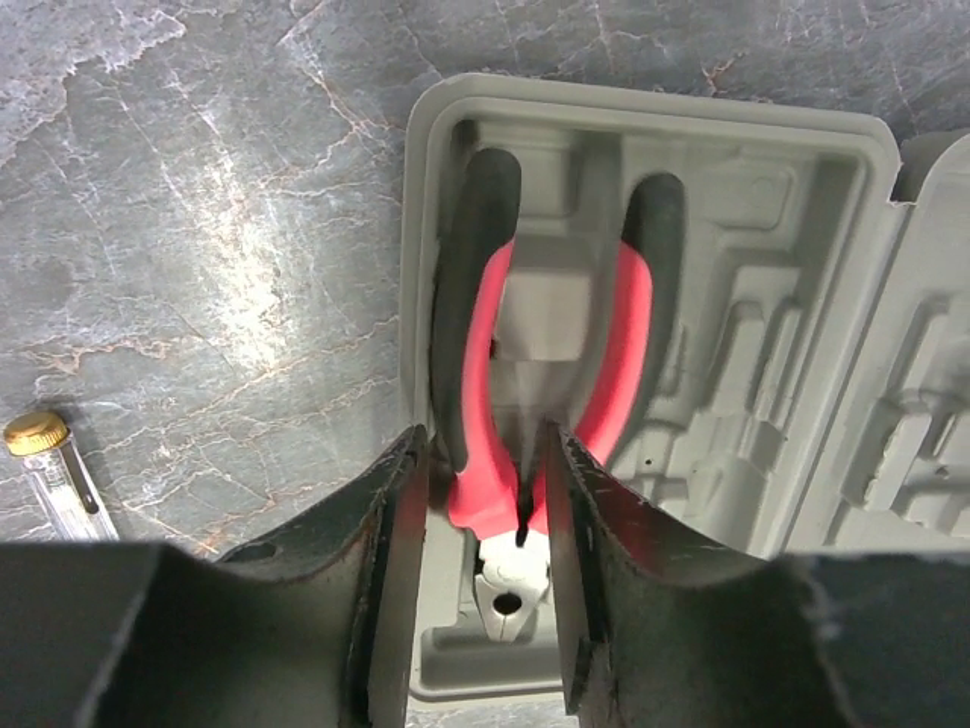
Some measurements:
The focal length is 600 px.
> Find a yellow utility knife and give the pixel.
not in the image
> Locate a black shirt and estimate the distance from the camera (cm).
no black shirt visible
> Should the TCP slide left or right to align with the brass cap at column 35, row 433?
left
